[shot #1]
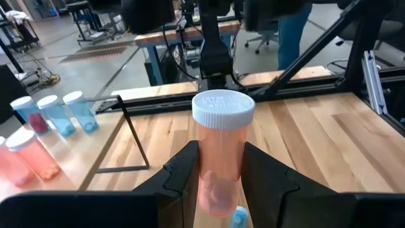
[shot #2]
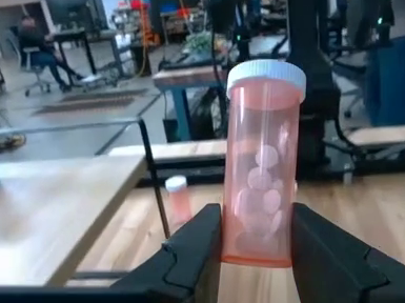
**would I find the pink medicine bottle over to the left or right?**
right

